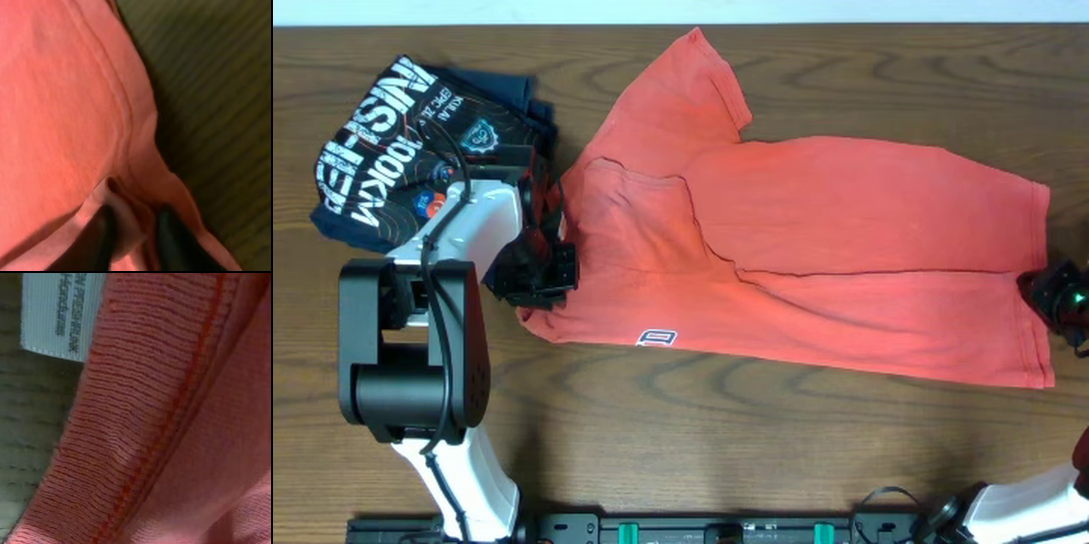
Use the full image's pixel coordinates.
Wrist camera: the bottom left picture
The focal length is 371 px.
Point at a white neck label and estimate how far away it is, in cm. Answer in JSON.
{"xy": [50, 298], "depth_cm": 5.4}
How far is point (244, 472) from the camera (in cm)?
7.4
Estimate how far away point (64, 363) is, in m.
0.06
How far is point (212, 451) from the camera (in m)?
0.07
